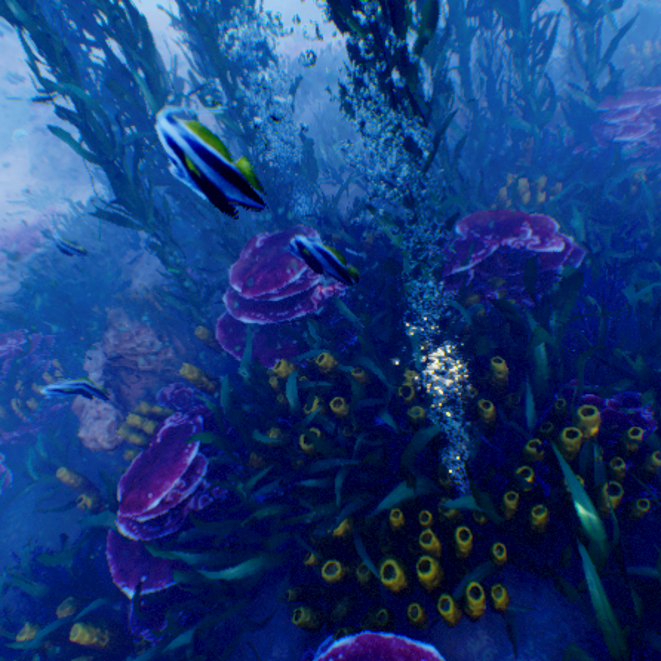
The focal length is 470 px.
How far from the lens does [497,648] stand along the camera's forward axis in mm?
3025

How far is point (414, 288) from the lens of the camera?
394 centimetres

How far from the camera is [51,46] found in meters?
4.41

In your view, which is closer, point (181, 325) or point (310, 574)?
point (310, 574)

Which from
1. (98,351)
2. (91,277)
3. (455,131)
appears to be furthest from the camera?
(91,277)

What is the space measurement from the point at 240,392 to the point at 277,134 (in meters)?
3.85

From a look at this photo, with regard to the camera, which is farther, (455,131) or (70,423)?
(455,131)

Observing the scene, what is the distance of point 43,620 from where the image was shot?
4744mm

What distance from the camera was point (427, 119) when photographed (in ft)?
13.9

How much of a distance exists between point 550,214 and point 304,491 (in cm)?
482

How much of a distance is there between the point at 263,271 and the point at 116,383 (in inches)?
123

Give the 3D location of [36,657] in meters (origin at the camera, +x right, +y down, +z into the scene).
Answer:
(-2.53, 2.81, 3.87)

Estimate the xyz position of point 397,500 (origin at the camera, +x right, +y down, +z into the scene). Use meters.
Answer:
(0.45, 1.15, 3.16)

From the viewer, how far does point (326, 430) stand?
13.1 feet

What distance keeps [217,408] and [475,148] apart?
5.96 meters

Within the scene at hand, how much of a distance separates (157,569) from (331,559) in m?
1.80

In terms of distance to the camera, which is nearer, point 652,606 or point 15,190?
point 652,606

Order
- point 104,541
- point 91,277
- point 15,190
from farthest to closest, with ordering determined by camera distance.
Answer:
point 15,190 > point 91,277 > point 104,541

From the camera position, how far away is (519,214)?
5042 millimetres

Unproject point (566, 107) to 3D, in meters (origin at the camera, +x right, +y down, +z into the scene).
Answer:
(3.81, -3.60, 8.00)

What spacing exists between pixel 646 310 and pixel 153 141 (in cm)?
526

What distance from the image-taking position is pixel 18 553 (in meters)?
5.50

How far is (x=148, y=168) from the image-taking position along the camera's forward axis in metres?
5.41
